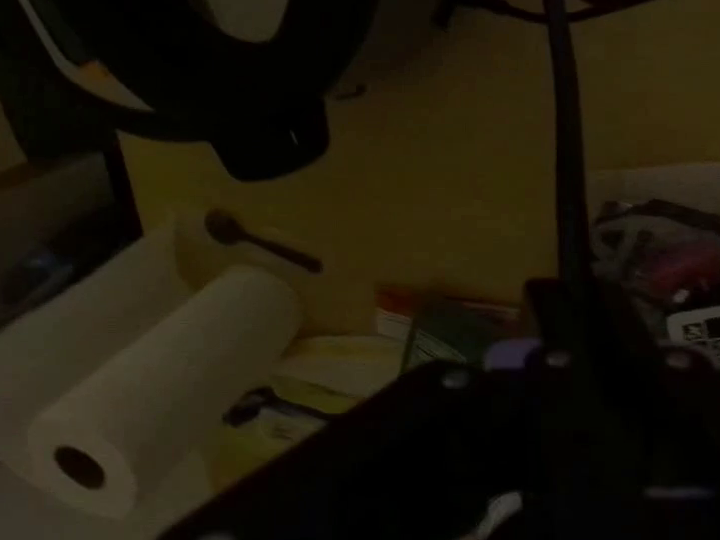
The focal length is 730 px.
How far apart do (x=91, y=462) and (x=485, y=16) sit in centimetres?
49.8

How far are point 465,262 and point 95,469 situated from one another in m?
0.37

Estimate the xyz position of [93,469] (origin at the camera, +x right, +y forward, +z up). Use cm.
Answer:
(-22.2, 65.5, -16.8)

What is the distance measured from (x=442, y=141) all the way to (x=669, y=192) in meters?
0.20

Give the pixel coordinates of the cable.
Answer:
[569,140]

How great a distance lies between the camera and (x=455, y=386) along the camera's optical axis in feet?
0.40

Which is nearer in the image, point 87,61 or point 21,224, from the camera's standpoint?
point 87,61

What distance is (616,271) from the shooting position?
2.008 ft

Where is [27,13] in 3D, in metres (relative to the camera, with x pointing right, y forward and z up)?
(-0.195, 0.462, 0.152)

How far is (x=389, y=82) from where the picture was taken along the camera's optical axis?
662mm

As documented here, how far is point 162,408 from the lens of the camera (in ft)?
2.12

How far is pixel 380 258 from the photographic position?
746mm

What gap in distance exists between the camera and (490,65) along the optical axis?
2.028 ft

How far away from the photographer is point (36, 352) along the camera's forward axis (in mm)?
700

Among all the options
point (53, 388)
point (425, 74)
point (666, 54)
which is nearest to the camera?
point (666, 54)

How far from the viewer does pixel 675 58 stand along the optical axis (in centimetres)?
55.9

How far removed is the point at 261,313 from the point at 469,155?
26.9 centimetres

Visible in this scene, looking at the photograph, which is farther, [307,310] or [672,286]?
[307,310]
